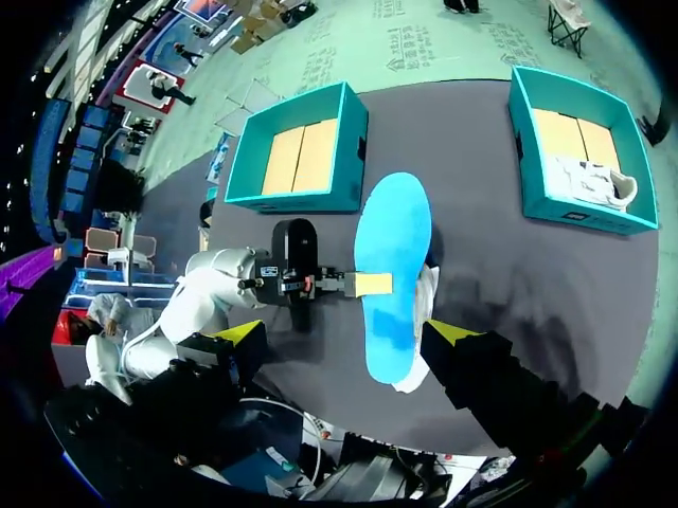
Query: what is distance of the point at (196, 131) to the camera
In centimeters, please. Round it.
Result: 322 centimeters.
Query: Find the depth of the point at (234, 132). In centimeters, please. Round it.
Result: 159 centimeters, roughly.
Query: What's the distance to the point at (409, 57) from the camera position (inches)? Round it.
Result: Looks like 53 inches.
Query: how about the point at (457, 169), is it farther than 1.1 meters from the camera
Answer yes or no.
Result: no
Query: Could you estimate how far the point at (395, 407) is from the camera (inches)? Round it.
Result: About 17 inches.
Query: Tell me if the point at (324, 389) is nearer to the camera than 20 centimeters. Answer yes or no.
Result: no
